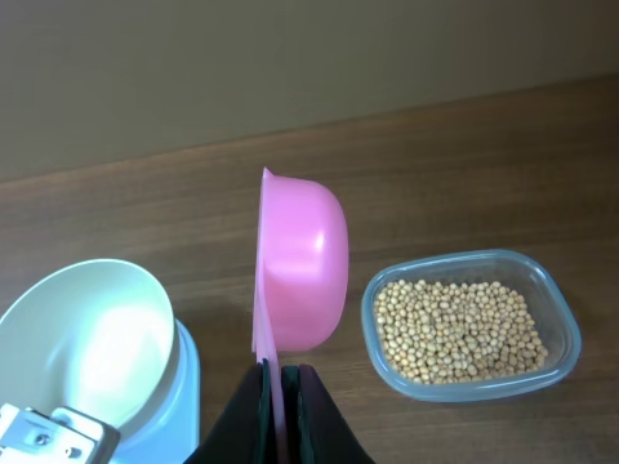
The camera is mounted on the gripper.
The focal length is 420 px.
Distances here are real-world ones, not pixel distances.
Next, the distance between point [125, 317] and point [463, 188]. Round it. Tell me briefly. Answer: 41 centimeters or so.
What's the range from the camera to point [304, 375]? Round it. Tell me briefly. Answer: Approximately 8 centimeters.
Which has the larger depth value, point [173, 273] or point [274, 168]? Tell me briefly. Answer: I think point [274, 168].
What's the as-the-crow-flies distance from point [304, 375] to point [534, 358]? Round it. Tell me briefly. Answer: My estimate is 34 centimeters.
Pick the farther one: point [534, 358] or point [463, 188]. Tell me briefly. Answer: Point [463, 188].
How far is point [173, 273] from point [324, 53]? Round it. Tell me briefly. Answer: 33 centimeters or so.
